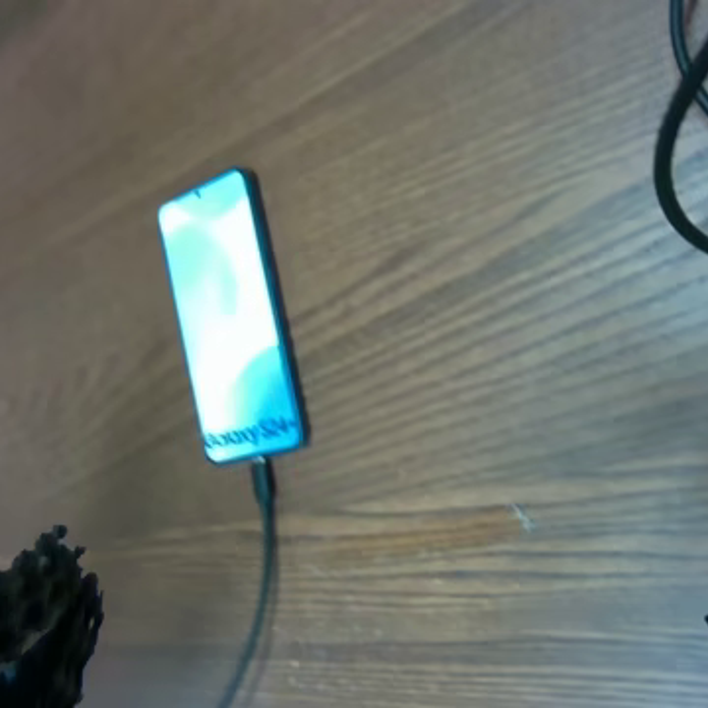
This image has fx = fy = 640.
1. How far in front of the end effector tip, along its axis, is the phone seen at (238, 354)? (in metres)
0.252
2. how much do we shift the wrist sideways to center the fingers on the phone seen at (238, 354)
(in metres)
left 0.103
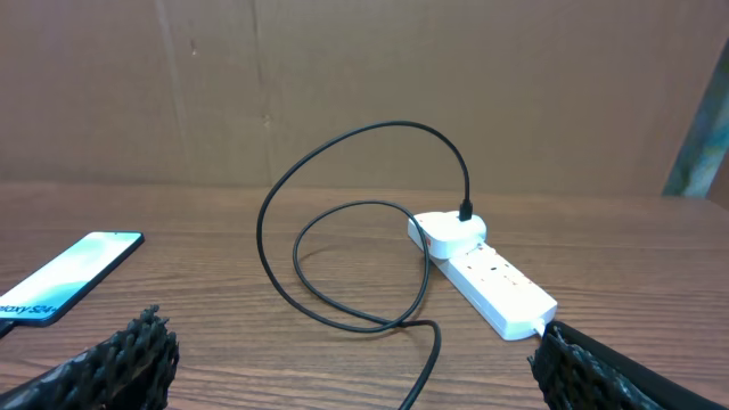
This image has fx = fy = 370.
3. How far in front of the end effector tip, along its axis, is the phone seen at (41, 297)? (in metres)
0.220
4. how much do we shift the wrist sideways to center the fingers on the phone seen at (41, 297)
(in metres)
left 0.321
